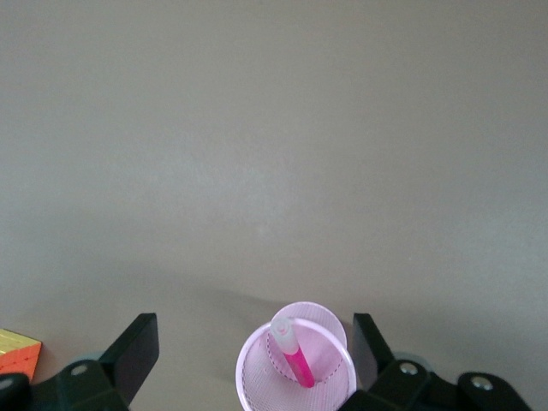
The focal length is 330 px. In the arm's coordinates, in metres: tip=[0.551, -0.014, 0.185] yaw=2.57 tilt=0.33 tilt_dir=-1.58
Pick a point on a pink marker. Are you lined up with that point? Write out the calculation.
Pink marker: at (296, 360)
Where the gripper would land: (298, 301)
Error right in the picture ≈ 0.004 m
Error up in the picture ≈ -0.041 m
Picture right, in the arm's axes = (cos(yaw), sin(yaw)) = (cos(2.57), sin(2.57)) = (-0.841, 0.541)
Picture up, in the arm's axes = (-sin(yaw), cos(yaw)) = (-0.541, -0.841)
Move = error right · picture right + error up · picture up = 0.004 · (-0.841, 0.541) + (-0.041) · (-0.541, -0.841) = (0.019, 0.037) m
Goal = tip + move = (0.551, -0.014) + (0.019, 0.037) = (0.570, 0.023) m
Distance to move = √(0.019² + 0.037²) = 0.042 m
Lined up (within 0.02 m)? 0.042 ≥ 0.02, so no
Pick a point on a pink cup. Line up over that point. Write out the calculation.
Pink cup: at (248, 382)
Where the gripper would land: (298, 301)
Error right in the picture ≈ -0.034 m
Error up in the picture ≈ -0.058 m
Picture right, in the arm's axes = (cos(yaw), sin(yaw)) = (cos(2.57), sin(2.57)) = (-0.841, 0.541)
Picture up, in the arm's axes = (-sin(yaw), cos(yaw)) = (-0.541, -0.841)
Move = error right · picture right + error up · picture up = -0.034 · (-0.841, 0.541) + (-0.058) · (-0.541, -0.841) = (0.060, 0.030) m
Goal = tip + move = (0.551, -0.014) + (0.060, 0.030) = (0.611, 0.016) m
Distance to move = √(0.060² + 0.030²) = 0.067 m
Lined up to begin with (within 0.02 m)? 0.067 ≥ 0.02, so no
